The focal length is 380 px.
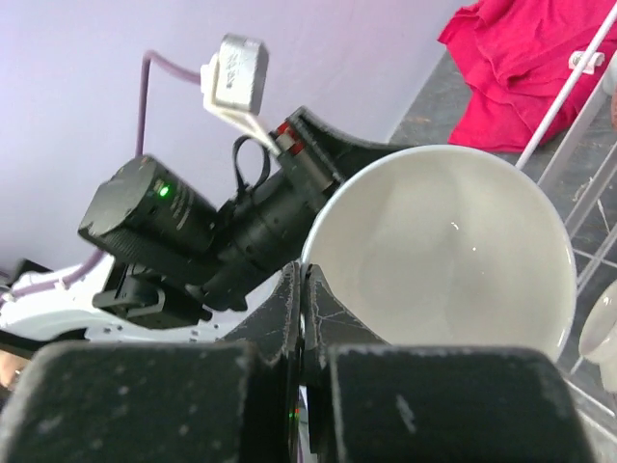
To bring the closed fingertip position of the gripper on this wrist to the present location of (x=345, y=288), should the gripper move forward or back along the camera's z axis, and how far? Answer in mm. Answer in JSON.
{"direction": "forward", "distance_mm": 19}

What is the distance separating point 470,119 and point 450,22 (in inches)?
8.43

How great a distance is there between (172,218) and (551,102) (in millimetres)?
393

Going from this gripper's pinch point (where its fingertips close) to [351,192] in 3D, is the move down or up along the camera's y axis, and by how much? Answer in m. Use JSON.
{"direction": "up", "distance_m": 0.033}

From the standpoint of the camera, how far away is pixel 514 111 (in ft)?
1.405

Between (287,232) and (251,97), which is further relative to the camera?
(287,232)

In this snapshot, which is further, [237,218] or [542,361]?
[237,218]

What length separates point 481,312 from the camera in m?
0.168

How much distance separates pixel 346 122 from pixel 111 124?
401 millimetres

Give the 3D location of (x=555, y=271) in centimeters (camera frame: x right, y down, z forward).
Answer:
(9.8, 1.5, 14.8)

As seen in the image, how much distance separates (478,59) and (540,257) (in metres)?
0.466

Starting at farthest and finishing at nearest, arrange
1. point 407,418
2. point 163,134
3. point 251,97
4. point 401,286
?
point 163,134, point 251,97, point 401,286, point 407,418

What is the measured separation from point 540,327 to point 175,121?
0.604 m

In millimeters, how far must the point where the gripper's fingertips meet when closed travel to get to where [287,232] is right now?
95

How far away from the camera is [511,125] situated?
427 millimetres

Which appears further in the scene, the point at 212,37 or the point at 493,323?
the point at 212,37

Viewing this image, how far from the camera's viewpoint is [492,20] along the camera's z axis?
0.506m

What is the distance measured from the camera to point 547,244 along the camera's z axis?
0.489 feet

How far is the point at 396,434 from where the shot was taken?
0.098 feet

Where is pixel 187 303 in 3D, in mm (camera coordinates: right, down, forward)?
(-91, 53, 282)

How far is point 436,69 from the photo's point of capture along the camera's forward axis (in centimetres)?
61.1

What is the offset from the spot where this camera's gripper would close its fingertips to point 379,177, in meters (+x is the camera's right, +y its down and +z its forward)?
(0.030, -0.039, 0.002)

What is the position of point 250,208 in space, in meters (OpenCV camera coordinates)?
(-0.038, -0.016, 0.245)

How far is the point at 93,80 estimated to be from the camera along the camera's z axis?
1.840 feet

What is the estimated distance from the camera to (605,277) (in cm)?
30.6

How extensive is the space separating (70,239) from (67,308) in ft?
1.305

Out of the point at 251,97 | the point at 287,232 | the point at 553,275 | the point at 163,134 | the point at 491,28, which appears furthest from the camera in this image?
the point at 163,134
